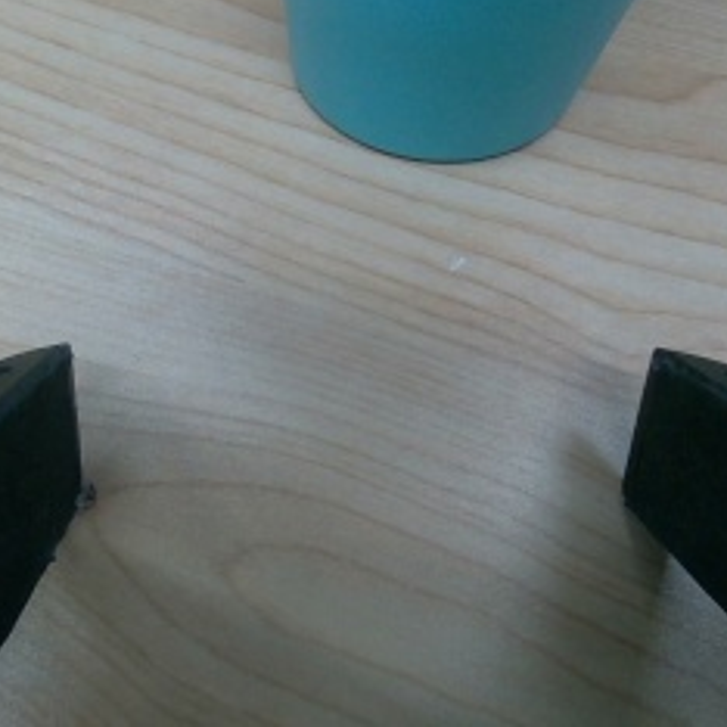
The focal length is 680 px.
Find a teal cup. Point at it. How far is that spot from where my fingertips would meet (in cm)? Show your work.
Where the fingertips would meet: at (338, 393), depth ≈ 11.2 cm
Teal cup: at (452, 60), depth ≈ 10.6 cm
Forward = object depth - fingertip depth = 10.6 - 11.2 = -0.6 cm
Right of the fingertips ≈ 1.8 cm
Down from the fingertips ≈ -5.3 cm
Total distance = √(forward² + right² + down²) = √((-0.6)² + 1.8² + (-5.3)²) = 5.6 cm
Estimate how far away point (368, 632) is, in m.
0.091
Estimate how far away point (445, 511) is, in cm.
9.9
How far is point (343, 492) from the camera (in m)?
0.100
